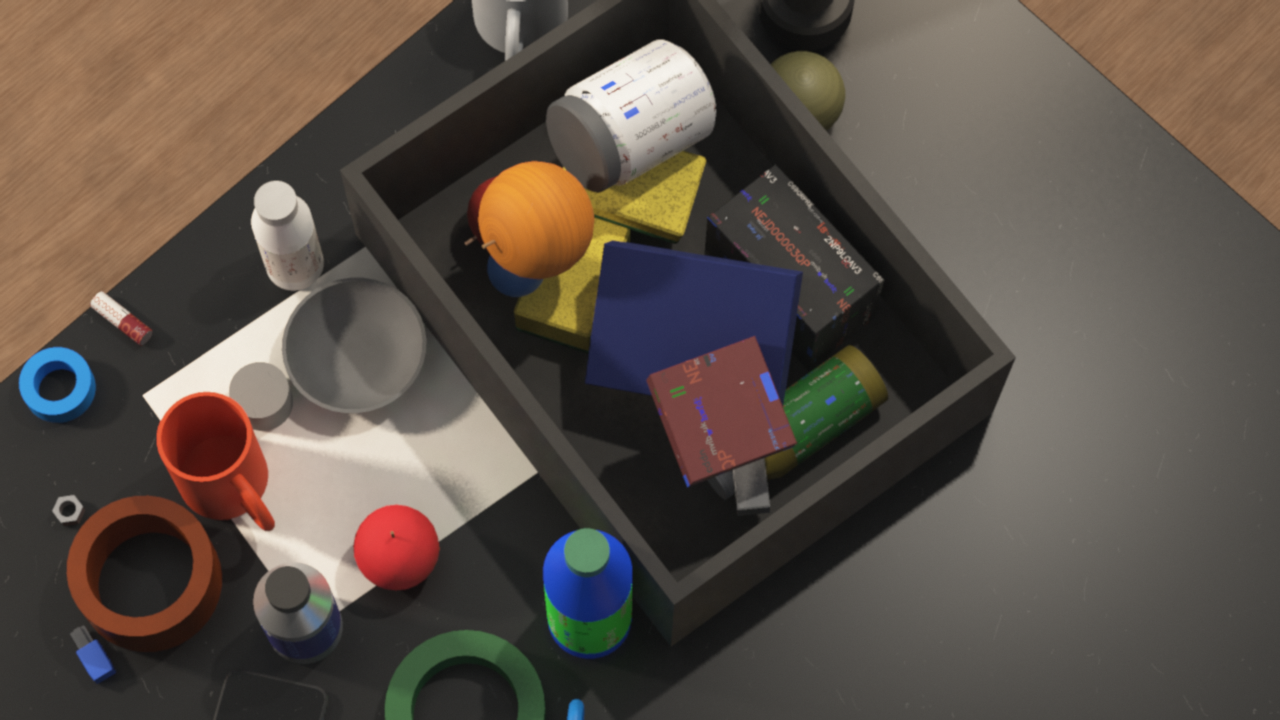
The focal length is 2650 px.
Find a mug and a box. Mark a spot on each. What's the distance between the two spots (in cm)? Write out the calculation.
Mug: pixel (212, 450), depth ≈ 195.0 cm
Box: pixel (806, 247), depth ≈ 192.4 cm
Difference in the image plane ≈ 46.1 cm
Depth difference = 195.0 − 192.4 = 2.6 cm
Straight-line distance = √(difference in the image plane² + depth difference²) = √(46.1² + 2.6²) = 46.2 cm
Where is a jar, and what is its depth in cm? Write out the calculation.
Pixel: (631, 116)
Edges: (558, 158), (704, 74)
Size in the image = √((704 − 558)² + (158 − 74)²) = 168 px
True size ≈ 12.3 cm
Depth = focal length × true size / size in the image = 2650 × 12.3 / 168 = 194.0 cm
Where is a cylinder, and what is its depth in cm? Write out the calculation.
Pixel: (262, 395)
Edges: (243, 366), (283, 422)
Size in the image = √((283 − 243)² + (422 − 366)²) = 69 px
True size ≈ 5.1 cm
Depth = focal length × true size / size in the image = 2650 × 5.1 / 69 = 195.9 cm
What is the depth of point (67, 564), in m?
1.874
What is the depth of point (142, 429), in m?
1.959
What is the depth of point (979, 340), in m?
1.866
